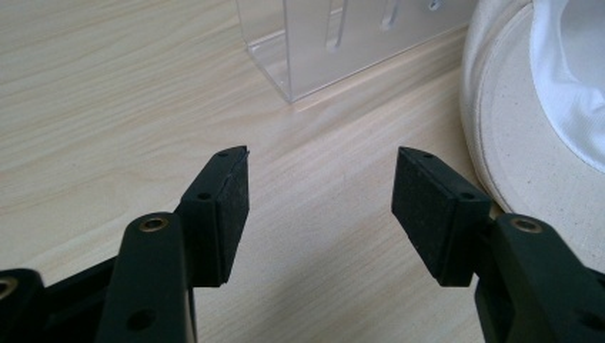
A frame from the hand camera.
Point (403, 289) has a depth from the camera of 5.3 inches.
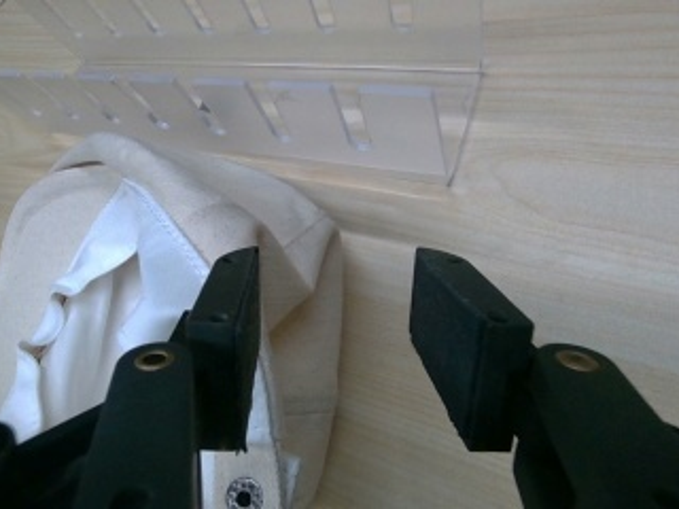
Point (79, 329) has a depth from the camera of 9.0 inches.
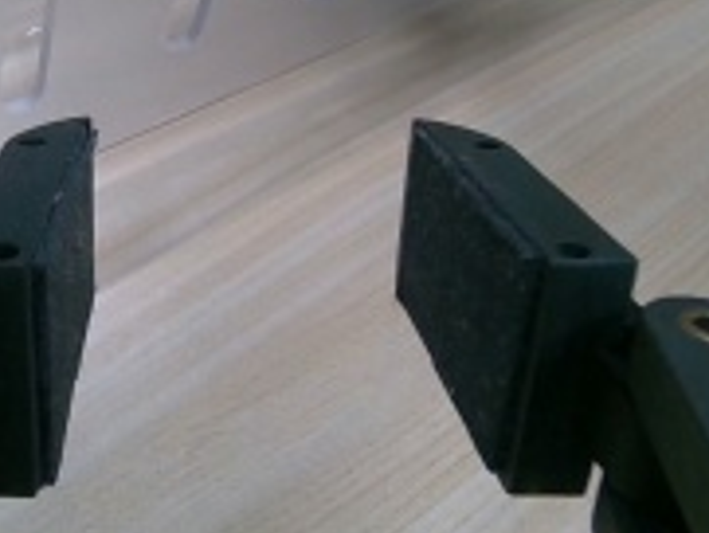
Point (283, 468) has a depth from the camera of 6.6 inches.
